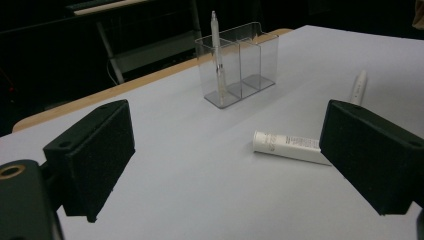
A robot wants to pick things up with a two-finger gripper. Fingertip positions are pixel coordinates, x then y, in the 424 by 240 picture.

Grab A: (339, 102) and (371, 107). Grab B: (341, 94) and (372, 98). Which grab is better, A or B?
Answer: B

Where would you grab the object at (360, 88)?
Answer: [[345, 85], [372, 89]]

